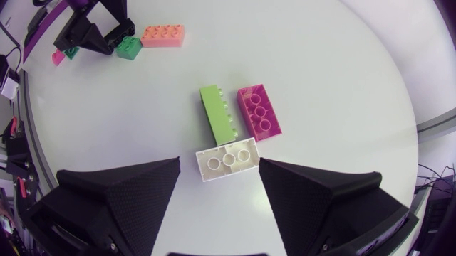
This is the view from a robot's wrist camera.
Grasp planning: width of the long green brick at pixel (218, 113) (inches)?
0.8 in

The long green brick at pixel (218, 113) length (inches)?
2.5 in

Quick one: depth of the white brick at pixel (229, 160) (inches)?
6.4 in

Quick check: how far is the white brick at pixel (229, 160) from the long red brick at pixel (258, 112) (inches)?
2.5 in

